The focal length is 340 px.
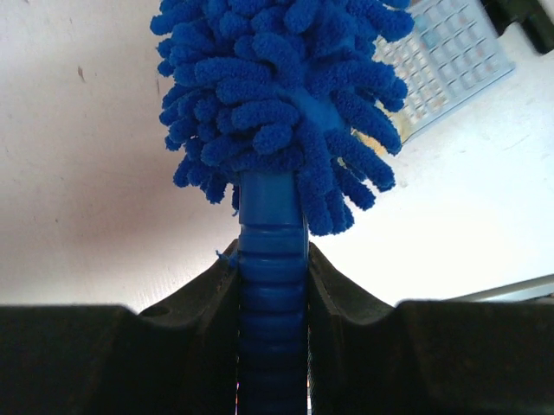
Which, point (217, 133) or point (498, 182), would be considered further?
point (498, 182)

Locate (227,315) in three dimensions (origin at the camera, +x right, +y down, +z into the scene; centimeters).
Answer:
(-1.3, 2.9, 9.0)

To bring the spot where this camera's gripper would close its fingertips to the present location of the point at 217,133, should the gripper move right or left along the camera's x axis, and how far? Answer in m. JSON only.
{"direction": "left", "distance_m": 0.017}

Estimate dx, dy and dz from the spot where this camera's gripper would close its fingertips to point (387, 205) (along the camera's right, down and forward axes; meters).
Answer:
(0.088, -0.019, 0.116)

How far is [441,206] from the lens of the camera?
267 mm

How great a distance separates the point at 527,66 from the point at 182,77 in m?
0.277

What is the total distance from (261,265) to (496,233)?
0.242 m

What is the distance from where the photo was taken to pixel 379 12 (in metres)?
0.105

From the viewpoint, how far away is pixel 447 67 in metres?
0.239

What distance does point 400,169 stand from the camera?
26.2cm

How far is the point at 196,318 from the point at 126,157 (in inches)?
8.52

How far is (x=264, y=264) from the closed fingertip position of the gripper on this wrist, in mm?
39

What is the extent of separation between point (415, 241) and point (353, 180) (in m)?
0.183

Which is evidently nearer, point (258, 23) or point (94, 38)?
point (258, 23)

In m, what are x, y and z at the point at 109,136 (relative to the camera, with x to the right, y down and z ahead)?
(-0.125, -0.053, 0.252)

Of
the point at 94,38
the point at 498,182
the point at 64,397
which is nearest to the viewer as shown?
the point at 64,397

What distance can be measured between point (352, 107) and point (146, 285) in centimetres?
22.3

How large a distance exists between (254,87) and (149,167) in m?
0.180

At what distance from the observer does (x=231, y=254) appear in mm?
125

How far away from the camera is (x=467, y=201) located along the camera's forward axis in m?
0.267

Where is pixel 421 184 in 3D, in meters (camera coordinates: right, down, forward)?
(0.112, -0.018, 0.264)

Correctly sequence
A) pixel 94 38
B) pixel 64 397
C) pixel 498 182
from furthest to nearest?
1. pixel 498 182
2. pixel 94 38
3. pixel 64 397

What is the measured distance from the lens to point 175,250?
0.263 meters

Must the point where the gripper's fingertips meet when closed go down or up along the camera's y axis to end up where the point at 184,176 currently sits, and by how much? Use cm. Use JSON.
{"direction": "up", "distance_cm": 2.9}

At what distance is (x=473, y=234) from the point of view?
270 millimetres

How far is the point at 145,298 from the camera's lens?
0.267 m
